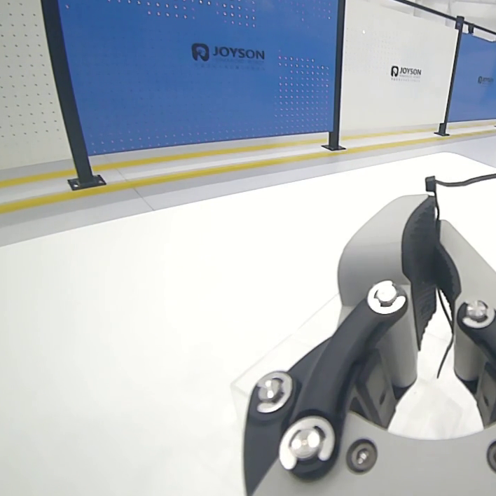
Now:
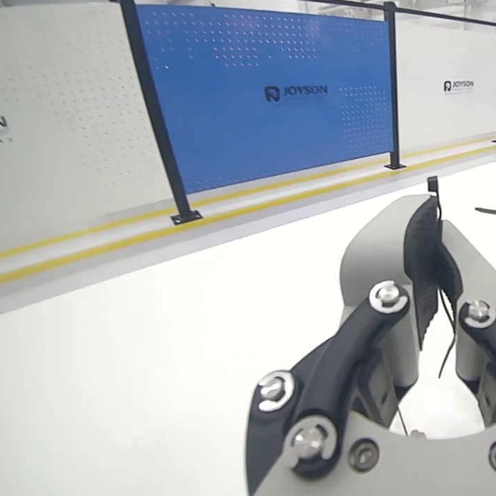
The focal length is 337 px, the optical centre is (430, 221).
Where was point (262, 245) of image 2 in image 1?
[192, 218]
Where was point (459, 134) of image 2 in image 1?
[402, 122]
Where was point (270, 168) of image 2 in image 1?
[192, 135]
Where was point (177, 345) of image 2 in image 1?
[90, 324]
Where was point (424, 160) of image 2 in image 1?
[364, 144]
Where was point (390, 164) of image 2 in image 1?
[328, 144]
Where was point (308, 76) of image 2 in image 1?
[245, 38]
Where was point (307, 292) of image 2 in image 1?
[247, 271]
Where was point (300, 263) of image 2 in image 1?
[238, 240]
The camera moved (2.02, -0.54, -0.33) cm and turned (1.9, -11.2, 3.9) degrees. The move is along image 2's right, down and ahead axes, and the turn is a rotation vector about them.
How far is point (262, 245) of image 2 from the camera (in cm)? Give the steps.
Same point in image 1: (192, 218)
Lens distortion: too large to triangulate
Depth ≈ 42.7 cm
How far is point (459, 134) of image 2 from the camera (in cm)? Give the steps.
Same point in image 1: (402, 122)
Lens distortion: small
With the camera's turn undone = (402, 122) rotated by (-1.9, 11.2, -3.9) degrees = (462, 134)
Shift in x = 462 - 459 = 3 px, too small to triangulate
Depth ≈ 326.5 cm
